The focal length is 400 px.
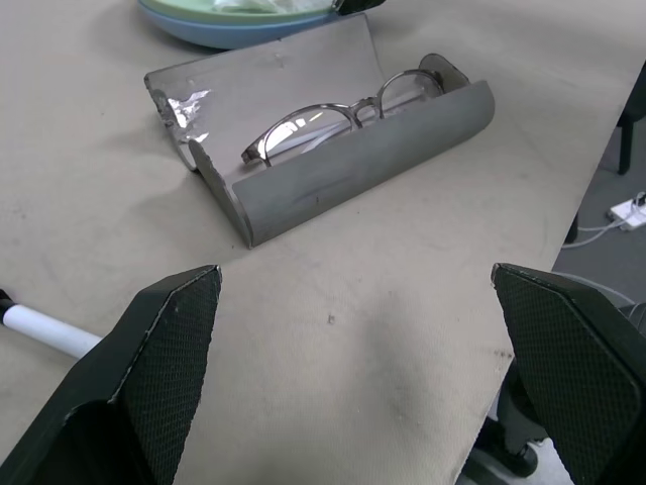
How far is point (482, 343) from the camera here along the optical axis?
148 mm

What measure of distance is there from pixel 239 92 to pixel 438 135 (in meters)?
0.12

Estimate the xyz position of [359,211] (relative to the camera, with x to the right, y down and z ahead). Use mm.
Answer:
(17, -16, 193)

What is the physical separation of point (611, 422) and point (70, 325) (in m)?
0.16

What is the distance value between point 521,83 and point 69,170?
0.970 ft

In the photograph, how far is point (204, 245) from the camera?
18.0 centimetres

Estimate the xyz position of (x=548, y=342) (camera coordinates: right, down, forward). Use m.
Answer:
(0.044, 0.019, 0.077)

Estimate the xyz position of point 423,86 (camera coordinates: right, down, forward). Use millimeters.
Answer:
(56, -89, 225)

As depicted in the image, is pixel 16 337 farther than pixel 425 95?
No

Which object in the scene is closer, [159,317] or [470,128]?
[159,317]

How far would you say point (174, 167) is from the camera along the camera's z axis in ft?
0.71

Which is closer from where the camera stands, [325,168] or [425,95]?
[325,168]

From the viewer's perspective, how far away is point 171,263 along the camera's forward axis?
6.82 inches

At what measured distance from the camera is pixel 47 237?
0.18 metres

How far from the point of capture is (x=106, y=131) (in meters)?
0.24

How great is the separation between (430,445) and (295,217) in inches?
4.00

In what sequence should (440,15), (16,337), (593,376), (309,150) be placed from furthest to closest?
1. (440,15)
2. (309,150)
3. (16,337)
4. (593,376)

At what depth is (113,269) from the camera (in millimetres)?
171

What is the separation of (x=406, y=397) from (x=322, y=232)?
80 mm

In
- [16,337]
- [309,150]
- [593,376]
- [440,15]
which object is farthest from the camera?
[440,15]

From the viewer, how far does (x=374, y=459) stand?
0.12 meters

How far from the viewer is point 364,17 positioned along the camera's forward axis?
290 mm
